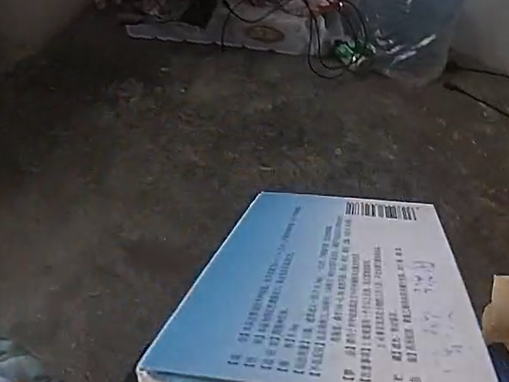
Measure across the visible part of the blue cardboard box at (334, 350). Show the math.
True size ≈ 7.1 cm
Edges: (155, 336), (492, 364)
Size in the image = √((492 − 155)² + (364 − 336)²) = 338 px
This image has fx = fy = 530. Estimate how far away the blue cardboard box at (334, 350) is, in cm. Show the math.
Depth = focal length × true size / size in the image = 530 × 7.1 / 338 = 11.1 cm
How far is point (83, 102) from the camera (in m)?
1.023
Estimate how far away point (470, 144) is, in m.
1.204
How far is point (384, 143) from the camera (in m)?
1.137
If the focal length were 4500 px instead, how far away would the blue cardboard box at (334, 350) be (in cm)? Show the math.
Depth = focal length × true size / size in the image = 4500 × 7.1 / 338 = 94.5 cm
